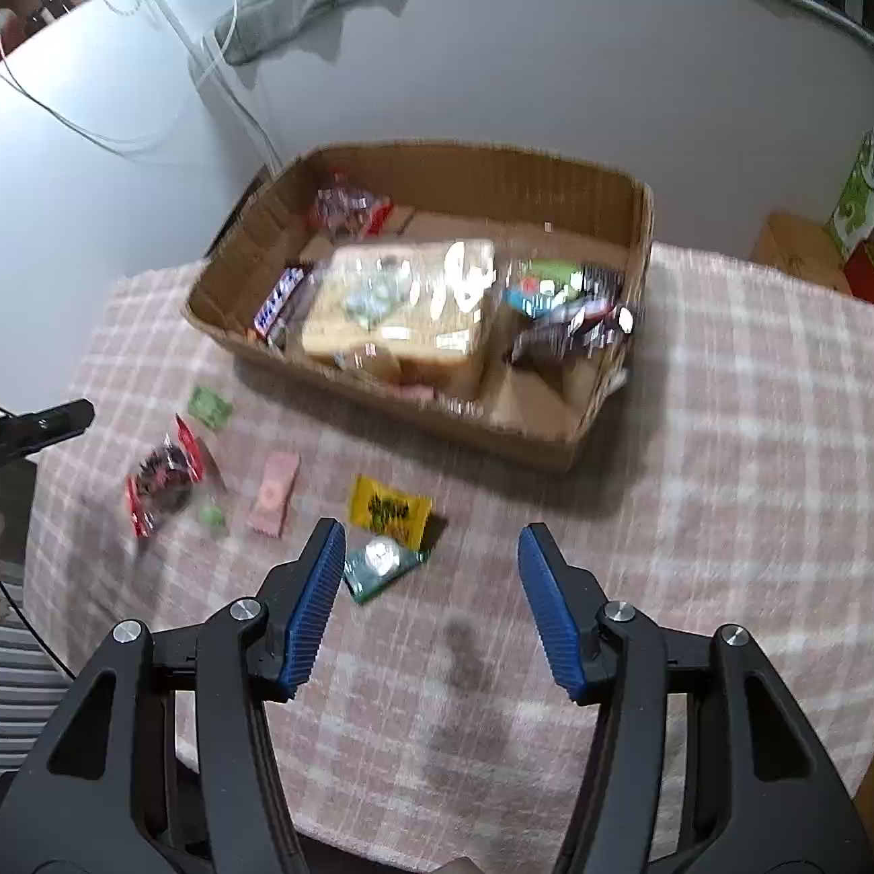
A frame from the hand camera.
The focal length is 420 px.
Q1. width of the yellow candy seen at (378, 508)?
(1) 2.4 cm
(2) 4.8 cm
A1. 1

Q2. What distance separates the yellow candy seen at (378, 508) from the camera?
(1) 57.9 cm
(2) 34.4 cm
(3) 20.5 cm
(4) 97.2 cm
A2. 3

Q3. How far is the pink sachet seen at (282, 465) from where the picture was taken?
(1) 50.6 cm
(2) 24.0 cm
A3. 2

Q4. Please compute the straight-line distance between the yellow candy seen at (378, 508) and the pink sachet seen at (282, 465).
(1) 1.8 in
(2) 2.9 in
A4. 2

